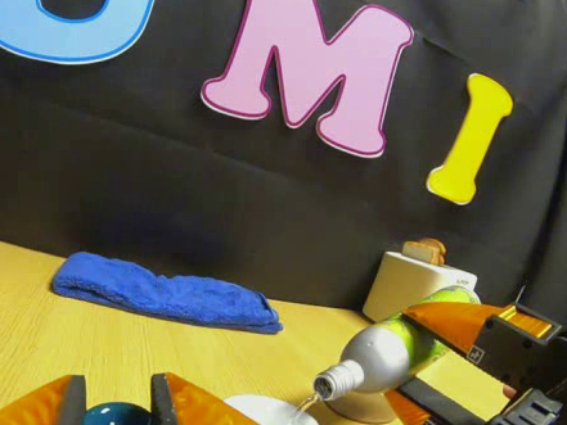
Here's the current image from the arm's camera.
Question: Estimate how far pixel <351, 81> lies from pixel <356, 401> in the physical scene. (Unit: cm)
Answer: about 60.4 cm

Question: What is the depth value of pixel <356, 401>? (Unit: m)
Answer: about 0.418 m

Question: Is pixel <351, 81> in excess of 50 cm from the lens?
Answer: yep

